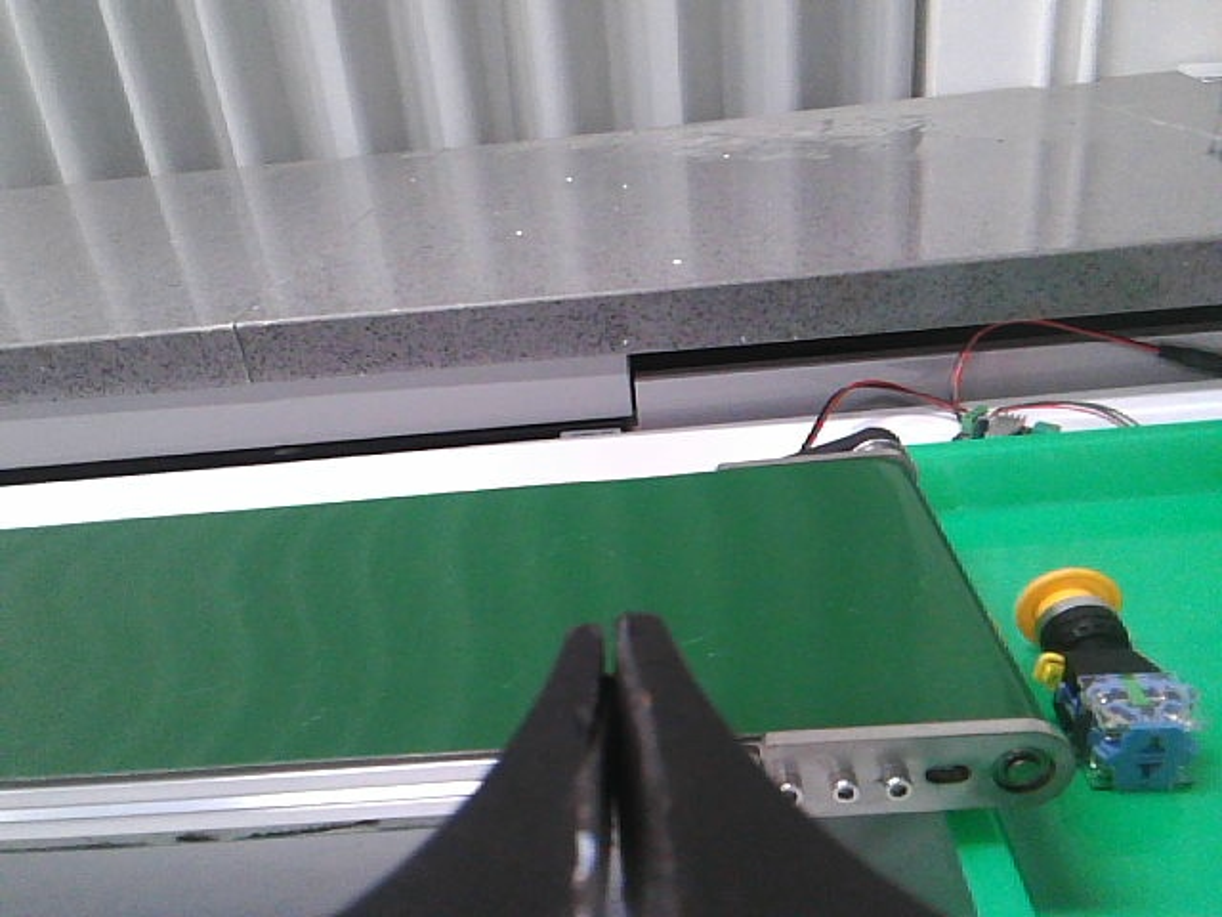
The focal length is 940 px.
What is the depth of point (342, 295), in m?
0.589
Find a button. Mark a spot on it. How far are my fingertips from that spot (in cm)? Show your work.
Where the fingertips would meet: at (628, 694), depth ≈ 11.7 cm
Button: at (1108, 675), depth ≈ 31.9 cm
Forward = object depth - fingertip depth = 31.9 - 11.7 = 20.2 cm
Right of the fingertips ≈ 16.7 cm
Down from the fingertips ≈ 4.8 cm
Distance = √(forward² + right² + down²) = √(20.2² + 16.7² + 4.8²) = 26.6 cm
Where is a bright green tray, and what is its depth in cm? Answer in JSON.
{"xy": [1127, 497], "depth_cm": 45.7}
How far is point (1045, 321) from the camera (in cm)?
55.3
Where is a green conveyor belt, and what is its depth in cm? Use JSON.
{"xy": [478, 600], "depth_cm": 32.8}
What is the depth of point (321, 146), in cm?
103.9
